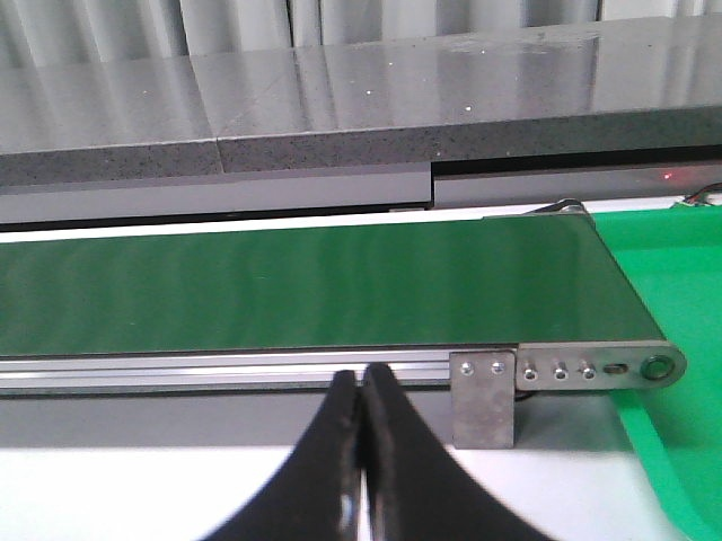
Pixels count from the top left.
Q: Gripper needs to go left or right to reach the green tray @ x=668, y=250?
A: Looks like right.
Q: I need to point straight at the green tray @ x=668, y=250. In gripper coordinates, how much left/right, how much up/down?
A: You'd move 10 inches right and 3 inches down.
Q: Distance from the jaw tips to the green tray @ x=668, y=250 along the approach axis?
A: It's 13 inches.
